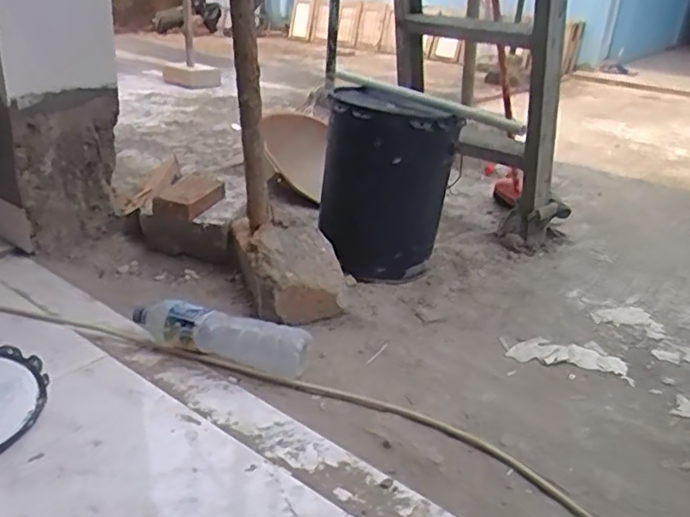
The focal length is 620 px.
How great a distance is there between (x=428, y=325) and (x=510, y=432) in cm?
32.3

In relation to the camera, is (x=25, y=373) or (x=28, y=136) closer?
(x=25, y=373)

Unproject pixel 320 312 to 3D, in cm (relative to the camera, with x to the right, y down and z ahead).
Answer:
(-4.8, 10.7, 122.5)

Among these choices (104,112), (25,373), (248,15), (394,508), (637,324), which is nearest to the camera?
(394,508)

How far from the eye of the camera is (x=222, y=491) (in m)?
0.772

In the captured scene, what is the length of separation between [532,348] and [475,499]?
0.418 m

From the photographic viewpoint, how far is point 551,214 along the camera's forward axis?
153.7 centimetres

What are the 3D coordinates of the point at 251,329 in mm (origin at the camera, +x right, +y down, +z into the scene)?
(-158, 121, 1049)

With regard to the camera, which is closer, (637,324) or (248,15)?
(248,15)

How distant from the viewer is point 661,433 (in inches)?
36.83

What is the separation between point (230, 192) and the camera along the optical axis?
4.913ft

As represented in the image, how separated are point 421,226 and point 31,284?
0.814 metres

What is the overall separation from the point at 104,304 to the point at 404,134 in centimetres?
68.3

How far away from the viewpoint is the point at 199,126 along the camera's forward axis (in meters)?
2.588

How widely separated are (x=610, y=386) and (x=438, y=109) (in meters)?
0.639

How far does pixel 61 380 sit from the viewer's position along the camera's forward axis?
94.1 cm

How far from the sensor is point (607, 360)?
1.121 metres

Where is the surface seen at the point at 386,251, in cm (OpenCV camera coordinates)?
(8.9, -1.6, 132.8)

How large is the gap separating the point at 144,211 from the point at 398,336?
63.7cm

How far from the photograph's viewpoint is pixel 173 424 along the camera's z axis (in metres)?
0.881

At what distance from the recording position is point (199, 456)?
0.815 metres

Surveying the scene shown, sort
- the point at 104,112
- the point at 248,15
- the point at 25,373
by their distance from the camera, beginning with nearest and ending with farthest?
the point at 25,373, the point at 248,15, the point at 104,112

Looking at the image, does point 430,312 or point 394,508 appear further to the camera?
point 430,312
